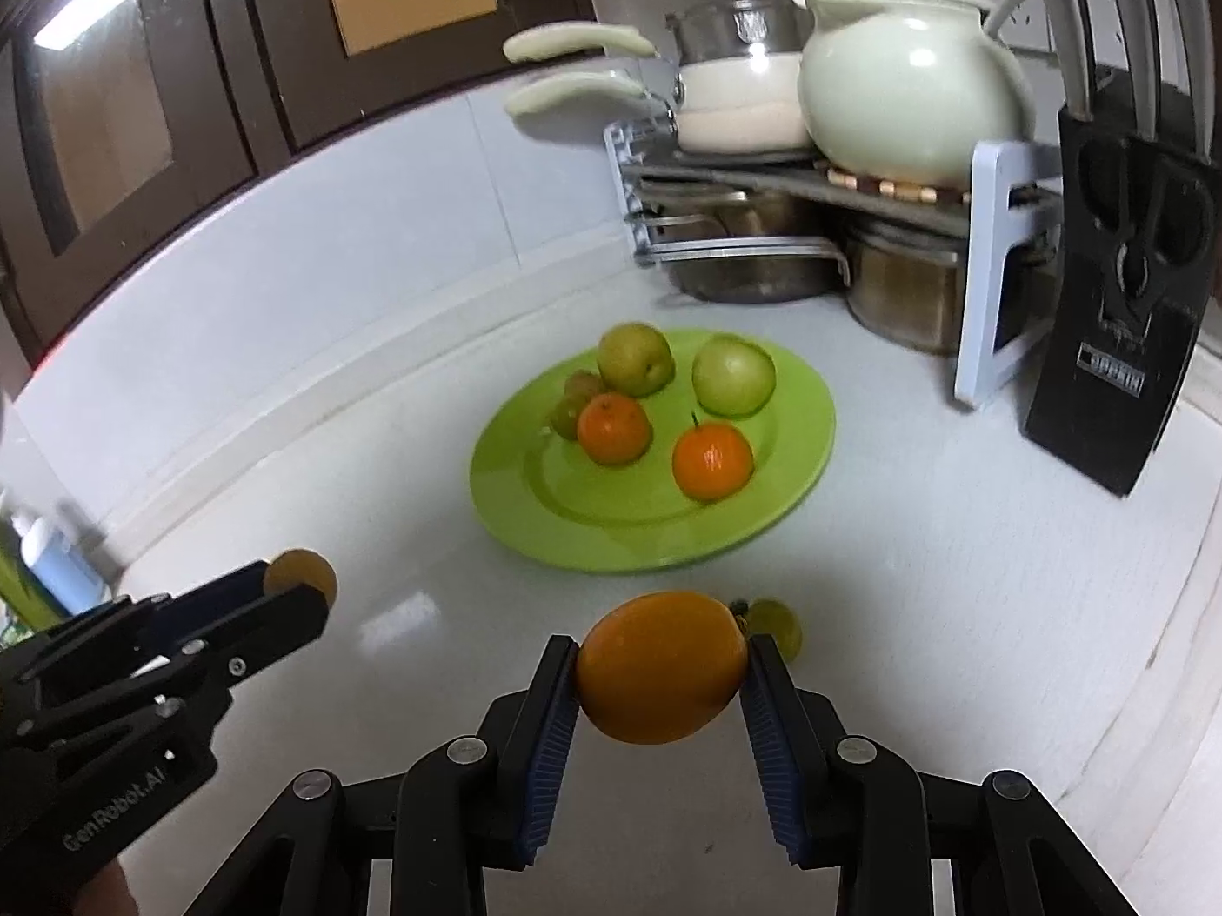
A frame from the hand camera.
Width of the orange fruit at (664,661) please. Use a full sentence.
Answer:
The real-world width of the orange fruit at (664,661) is close to 3.7 cm.
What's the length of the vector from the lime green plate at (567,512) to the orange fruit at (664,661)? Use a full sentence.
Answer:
The distance of the lime green plate at (567,512) from the orange fruit at (664,661) is about 19.7 cm.
